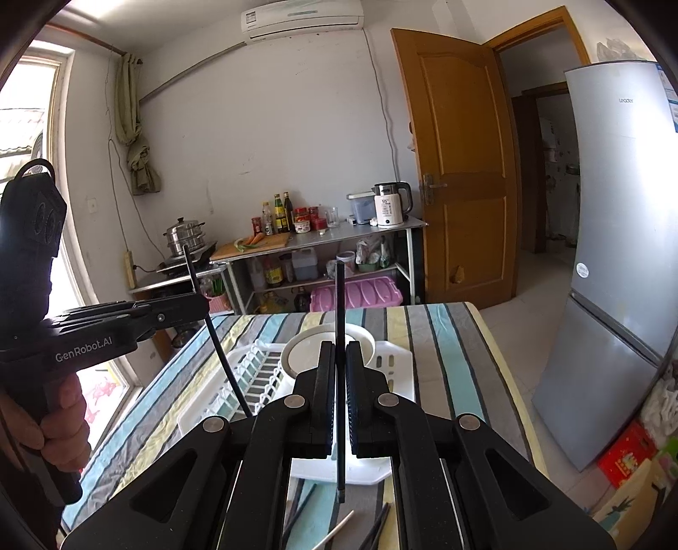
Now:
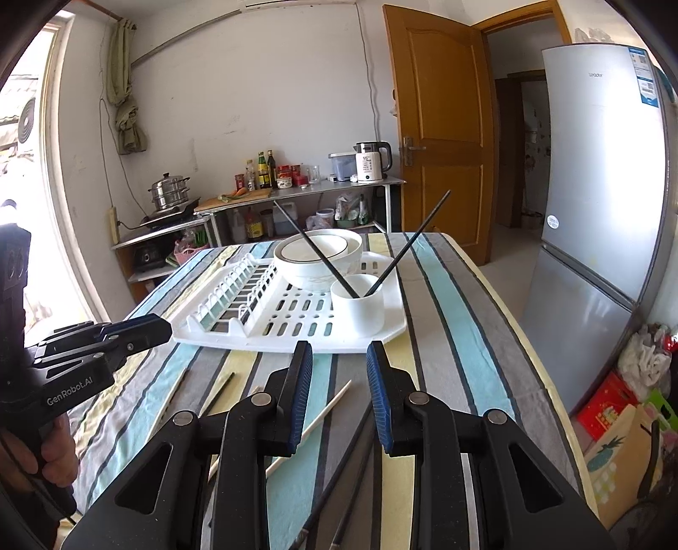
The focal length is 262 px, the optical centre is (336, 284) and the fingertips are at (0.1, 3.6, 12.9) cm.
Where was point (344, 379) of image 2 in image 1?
[348, 508]
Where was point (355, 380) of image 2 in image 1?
[358, 509]
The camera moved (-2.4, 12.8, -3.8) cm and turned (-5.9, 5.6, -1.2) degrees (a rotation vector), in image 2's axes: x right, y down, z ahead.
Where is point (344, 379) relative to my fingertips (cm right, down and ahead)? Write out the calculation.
In image 1: (348, 508)
Lens distortion: too large to triangulate
Estimated depth ≈ 28.4 cm
Right of the camera ≈ 0.9 cm
Down from the camera ≈ 10.7 cm
Offset = (right, down, depth) − fingertips = (0.9, 10.7, 28.4) − (0.1, 3.6, 12.9) = (0.8, 7.1, 15.5) cm
If I closed now, would that point be between the fingertips? no
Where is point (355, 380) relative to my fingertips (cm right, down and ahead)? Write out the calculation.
In image 1: (358, 509)
Lens distortion: too large to triangulate
Estimated depth ≈ 28.1 cm
Right of the camera ≈ 2.1 cm
Down from the camera ≈ 10.8 cm
Offset = (right, down, depth) − fingertips = (2.1, 10.8, 28.1) − (0.1, 3.6, 12.9) = (2.0, 7.2, 15.2) cm
If I closed now, would that point be between the fingertips? no
